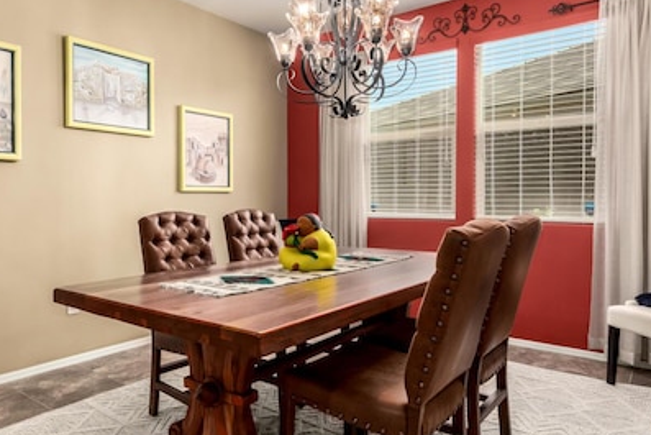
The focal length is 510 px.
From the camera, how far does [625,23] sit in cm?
352

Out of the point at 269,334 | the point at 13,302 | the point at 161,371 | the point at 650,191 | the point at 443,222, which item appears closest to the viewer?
the point at 269,334

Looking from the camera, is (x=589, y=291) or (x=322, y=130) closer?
(x=589, y=291)

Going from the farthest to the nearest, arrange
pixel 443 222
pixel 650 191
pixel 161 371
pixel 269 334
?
pixel 443 222 → pixel 650 191 → pixel 161 371 → pixel 269 334

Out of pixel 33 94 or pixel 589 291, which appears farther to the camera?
pixel 589 291

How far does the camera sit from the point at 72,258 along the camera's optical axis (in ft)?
10.6

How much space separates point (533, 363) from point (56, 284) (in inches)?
124

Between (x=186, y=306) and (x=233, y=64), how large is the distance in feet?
11.1

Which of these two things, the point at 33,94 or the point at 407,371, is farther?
the point at 33,94

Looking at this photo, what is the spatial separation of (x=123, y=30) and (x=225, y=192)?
156 cm

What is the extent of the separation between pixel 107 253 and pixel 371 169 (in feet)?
7.84

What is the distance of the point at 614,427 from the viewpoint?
259 centimetres

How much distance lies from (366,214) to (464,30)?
5.53 ft

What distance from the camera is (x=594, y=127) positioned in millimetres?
3696

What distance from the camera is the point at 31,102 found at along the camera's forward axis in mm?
2969

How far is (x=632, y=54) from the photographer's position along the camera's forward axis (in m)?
3.50

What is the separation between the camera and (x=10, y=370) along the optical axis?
2.90m

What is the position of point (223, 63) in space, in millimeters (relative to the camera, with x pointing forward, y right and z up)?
(4421, -904, 1358)

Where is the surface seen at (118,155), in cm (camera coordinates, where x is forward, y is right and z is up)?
(352, -148, 45)

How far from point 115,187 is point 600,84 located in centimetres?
338

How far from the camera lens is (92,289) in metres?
1.85

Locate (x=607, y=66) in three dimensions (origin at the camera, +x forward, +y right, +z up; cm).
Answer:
(359, 183, 99)

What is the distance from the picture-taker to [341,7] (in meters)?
2.56
